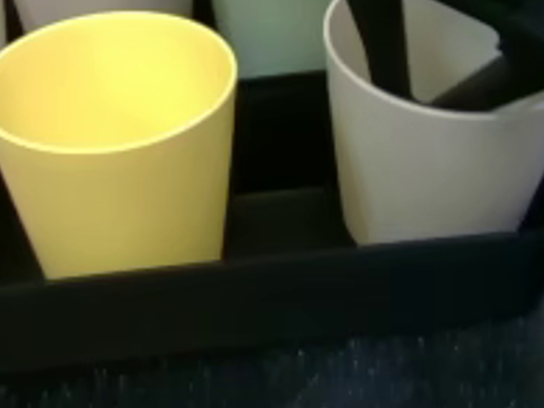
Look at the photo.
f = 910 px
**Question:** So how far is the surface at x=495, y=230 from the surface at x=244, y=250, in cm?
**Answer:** 8.6 cm

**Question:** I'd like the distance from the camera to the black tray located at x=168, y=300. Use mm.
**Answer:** 267 mm

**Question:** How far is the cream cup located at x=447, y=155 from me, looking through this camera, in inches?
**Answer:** 10.2 in

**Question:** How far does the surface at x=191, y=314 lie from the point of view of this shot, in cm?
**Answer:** 27.4 cm

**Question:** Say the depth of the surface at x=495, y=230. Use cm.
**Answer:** 28.7 cm

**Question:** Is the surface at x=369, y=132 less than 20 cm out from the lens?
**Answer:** no

